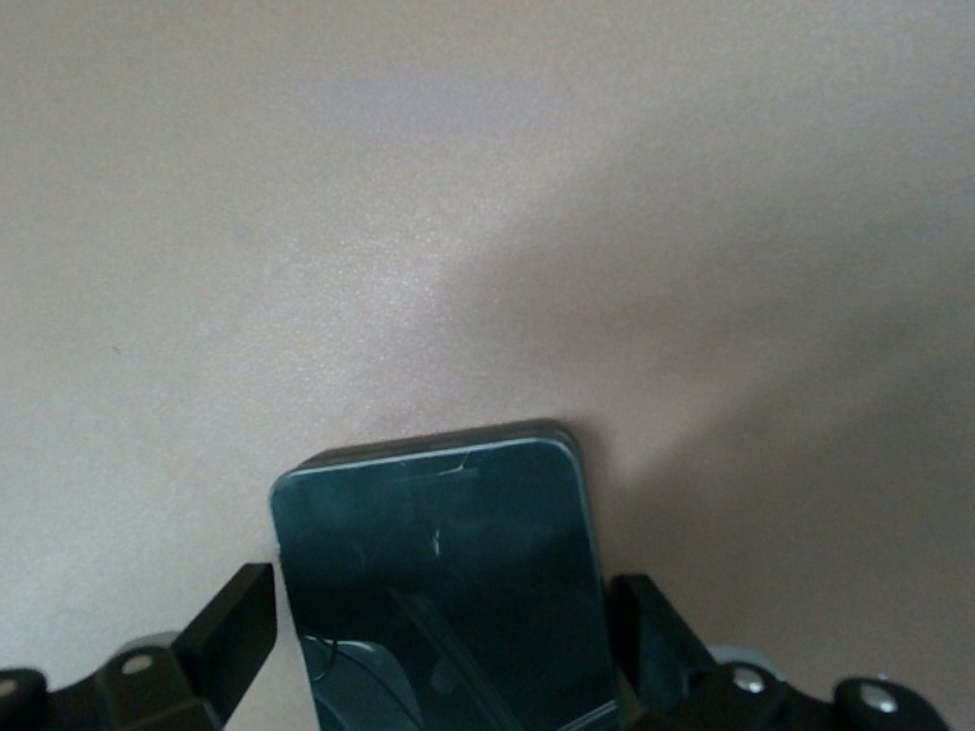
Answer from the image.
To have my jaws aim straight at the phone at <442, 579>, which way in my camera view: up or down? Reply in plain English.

Up, toward the phone at <442, 579>.

